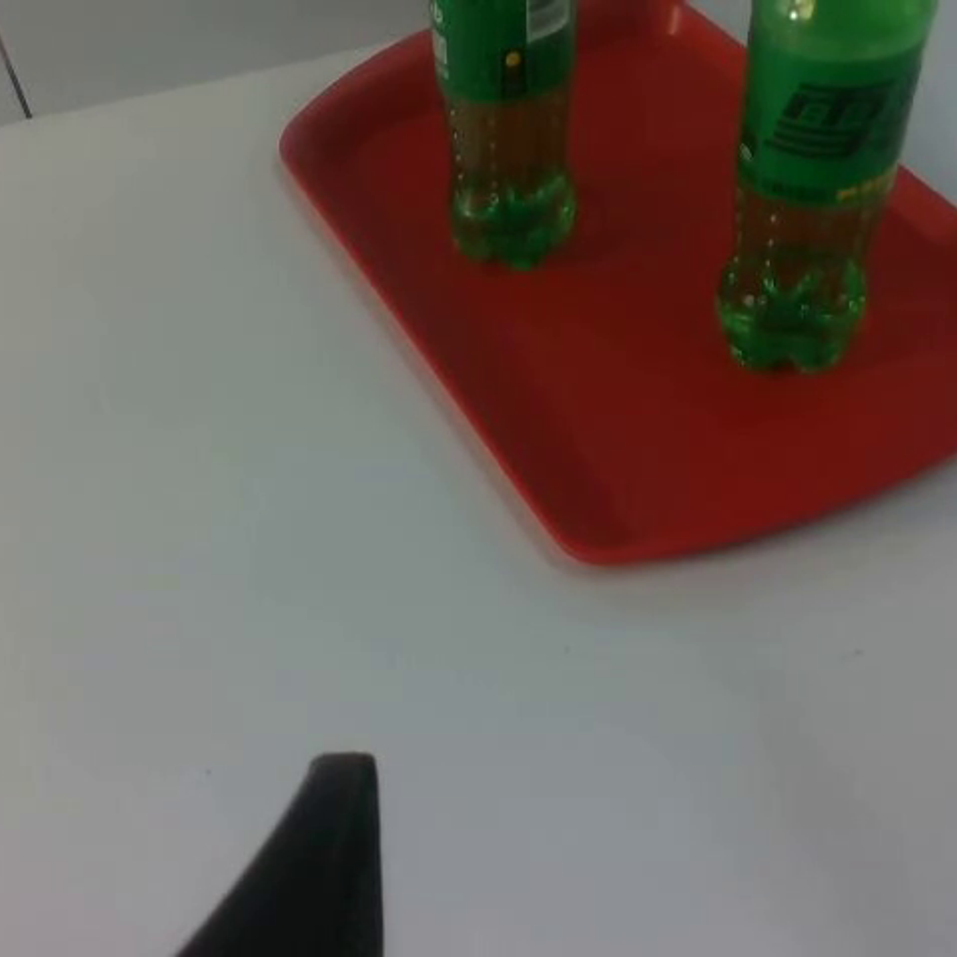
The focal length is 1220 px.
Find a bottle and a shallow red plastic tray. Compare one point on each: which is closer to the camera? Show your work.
Bottle: at (834, 64), depth: about 41.4 cm
Shallow red plastic tray: at (587, 363), depth: about 54.7 cm
Depths: 41.4 < 54.7
Closer to the camera: bottle
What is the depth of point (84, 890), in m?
0.416
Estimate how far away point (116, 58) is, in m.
0.692
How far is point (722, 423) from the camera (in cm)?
51.7
